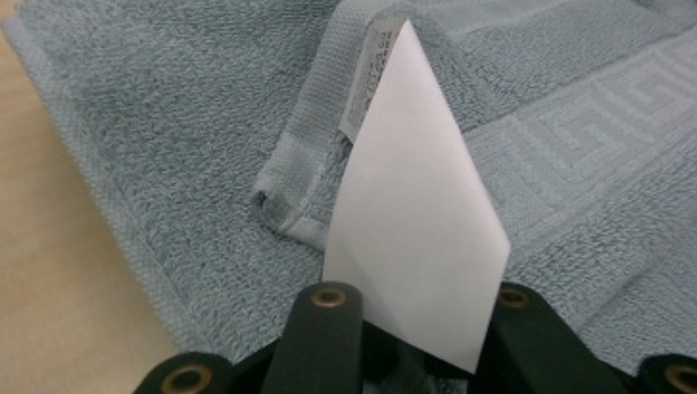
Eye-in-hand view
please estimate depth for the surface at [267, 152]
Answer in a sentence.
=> That's 12.2 cm.
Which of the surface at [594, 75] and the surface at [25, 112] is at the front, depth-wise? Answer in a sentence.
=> The surface at [25, 112] is the nearer one.
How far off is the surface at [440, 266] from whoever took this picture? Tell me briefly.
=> Somewhere near 7.5 cm.
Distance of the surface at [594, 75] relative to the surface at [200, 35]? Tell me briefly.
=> Roughly 17.3 cm in a straight line.
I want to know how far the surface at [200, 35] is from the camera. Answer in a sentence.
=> The surface at [200, 35] sits about 13.3 cm away.
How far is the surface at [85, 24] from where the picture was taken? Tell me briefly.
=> Maybe 11.1 cm.
